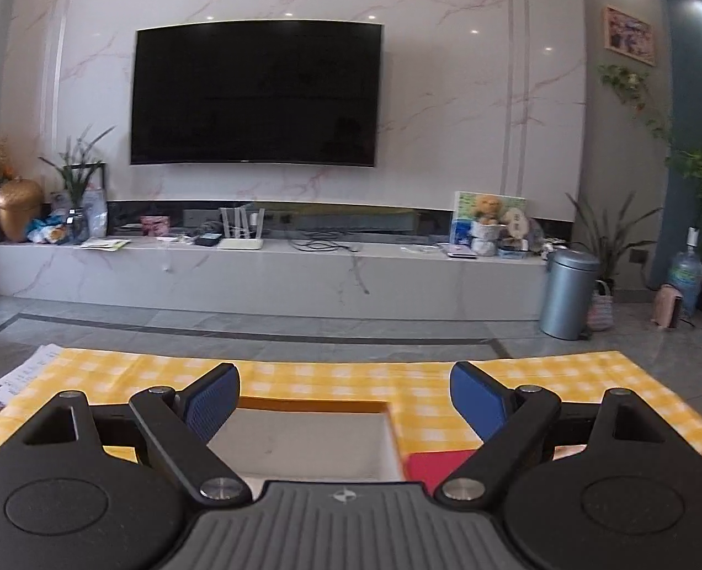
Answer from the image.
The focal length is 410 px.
Guess how far the point at (450, 87) is from the lens.
A: 1.81 m
B: 3.43 m
Answer:
A
How far away from the viewer does the point at (37, 155) sit?
A: 1.75 m
B: 0.38 m
C: 0.82 m
Answer:
A
how far away is the point at (482, 110) from the camera in this shot
A: 0.80 m
B: 2.81 m
C: 1.21 m
D: 1.85 m
Answer:
D
Estimate the depth separation of the point at (12, 275) relative to the point at (407, 419).
A: 3.18 m
B: 1.15 m
C: 1.91 m
Answer:
B
Distance of the point at (484, 170) relative to the point at (407, 419)?
A: 0.55 m
B: 1.69 m
C: 0.96 m
D: 0.31 m
Answer:
B
How far away from the viewer does the point at (484, 170) sit?
A: 1.13 m
B: 1.95 m
C: 3.38 m
D: 5.85 m
Answer:
B
The point at (161, 32) is less than 3 m from camera, true?
A: No
B: Yes
Answer:
B
